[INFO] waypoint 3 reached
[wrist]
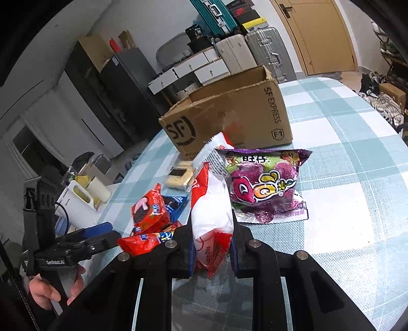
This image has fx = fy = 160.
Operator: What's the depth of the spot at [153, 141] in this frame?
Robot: about 0.632 meters
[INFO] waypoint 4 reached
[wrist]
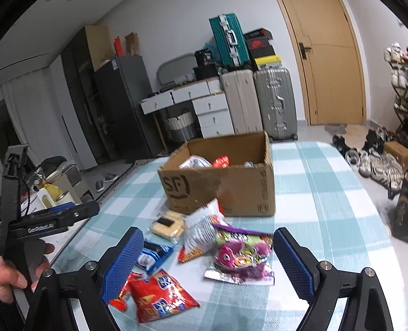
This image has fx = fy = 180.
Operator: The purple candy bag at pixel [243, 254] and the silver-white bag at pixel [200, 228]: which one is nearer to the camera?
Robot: the purple candy bag
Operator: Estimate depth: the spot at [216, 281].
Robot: about 0.219 meters
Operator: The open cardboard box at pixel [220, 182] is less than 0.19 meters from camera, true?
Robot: no
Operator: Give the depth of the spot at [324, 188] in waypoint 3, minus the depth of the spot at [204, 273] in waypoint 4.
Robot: -0.082 meters
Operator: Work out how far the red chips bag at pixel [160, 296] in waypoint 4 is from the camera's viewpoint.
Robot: about 0.171 meters
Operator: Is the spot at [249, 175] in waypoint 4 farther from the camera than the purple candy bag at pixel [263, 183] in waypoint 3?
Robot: yes
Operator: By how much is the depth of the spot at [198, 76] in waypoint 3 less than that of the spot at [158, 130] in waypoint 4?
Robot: 0.764 meters
